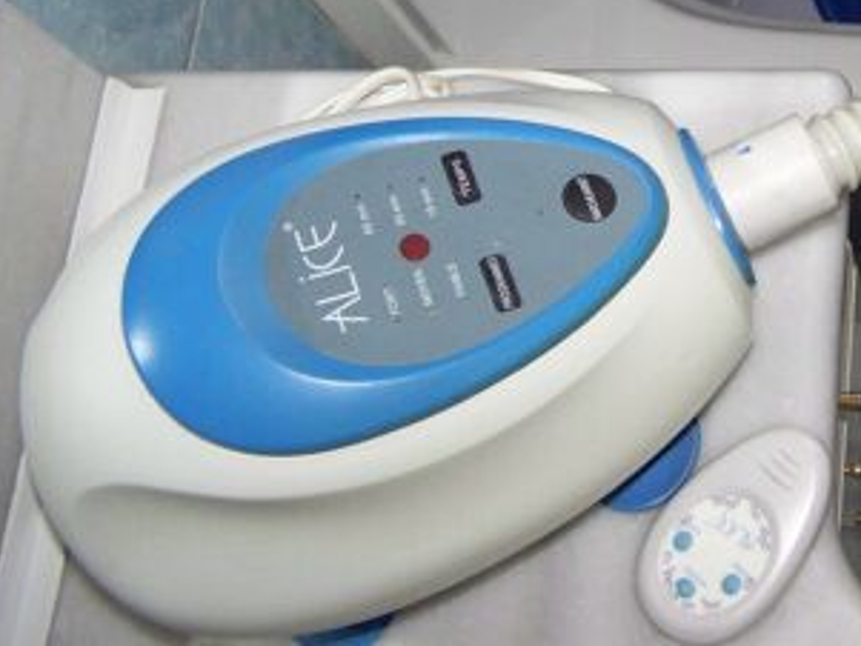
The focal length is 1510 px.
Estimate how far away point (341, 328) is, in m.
0.465
